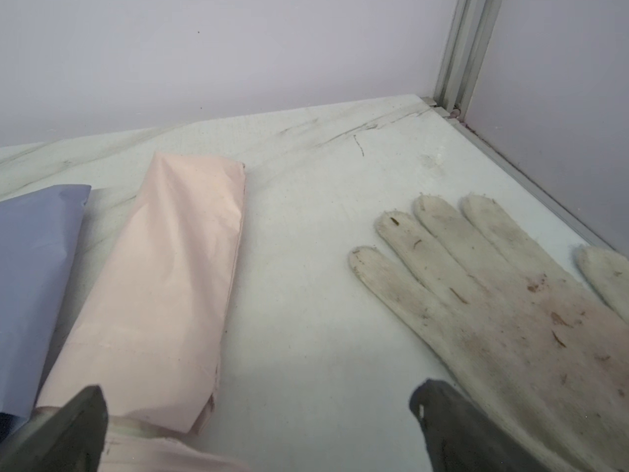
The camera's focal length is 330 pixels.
Between the spot at column 611, row 349 and the spot at column 521, row 453, the lens is nearest to the spot at column 521, row 453.
The picture puts the soiled white knit glove at pixel column 537, row 331 at a depth of 201 mm.
Along the camera's viewing axis, the spot at column 326, row 297 is 212 mm out.
